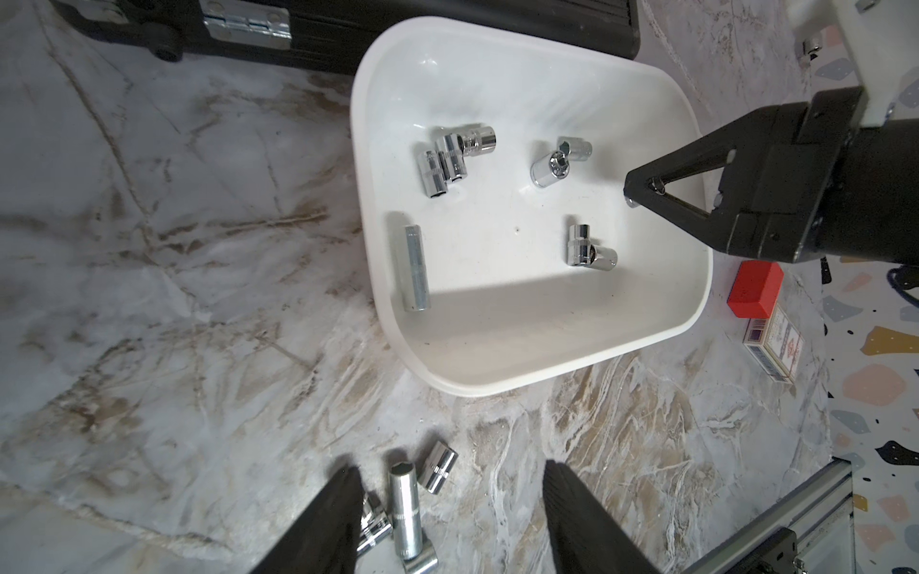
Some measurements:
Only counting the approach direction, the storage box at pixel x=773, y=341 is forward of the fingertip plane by 240 millimeters.
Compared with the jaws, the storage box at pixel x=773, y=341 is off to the right.
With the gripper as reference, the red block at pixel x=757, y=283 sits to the right.
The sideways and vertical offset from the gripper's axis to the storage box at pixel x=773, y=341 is 359 millimeters to the right and 116 millimeters down.
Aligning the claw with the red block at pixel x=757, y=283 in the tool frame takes 323 millimeters to the right and 54 millimeters down.
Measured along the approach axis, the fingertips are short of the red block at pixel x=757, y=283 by 250 millimeters.
